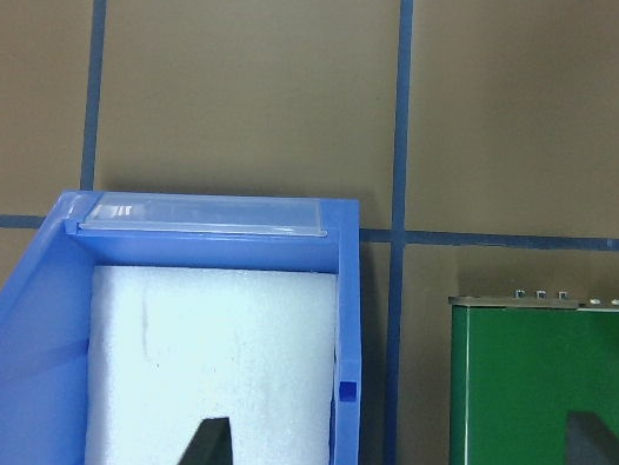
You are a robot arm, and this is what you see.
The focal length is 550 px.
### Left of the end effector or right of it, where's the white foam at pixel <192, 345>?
left

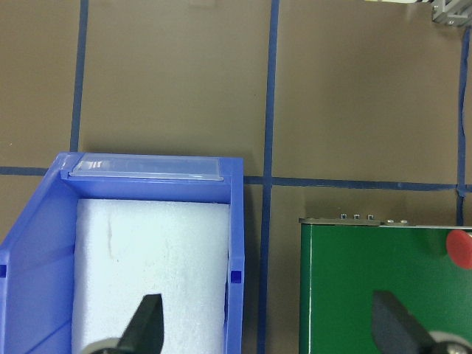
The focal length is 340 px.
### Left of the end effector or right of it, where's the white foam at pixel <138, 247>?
left

